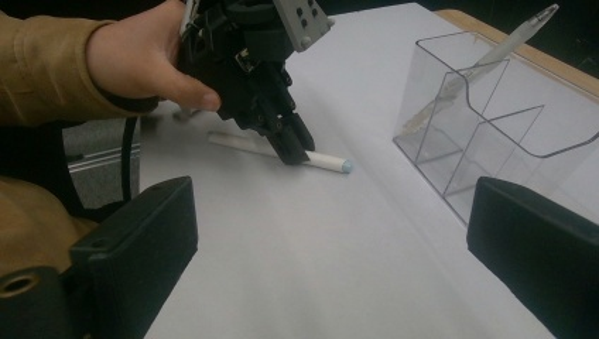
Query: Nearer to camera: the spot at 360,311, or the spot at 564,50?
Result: The spot at 360,311, by the look of it.
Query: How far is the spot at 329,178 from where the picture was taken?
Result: 279 mm.
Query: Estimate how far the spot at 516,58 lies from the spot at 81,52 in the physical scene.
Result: roughly 328 mm
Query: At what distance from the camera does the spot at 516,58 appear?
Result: 228 mm, roughly.
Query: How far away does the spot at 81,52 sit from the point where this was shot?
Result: 230 mm.
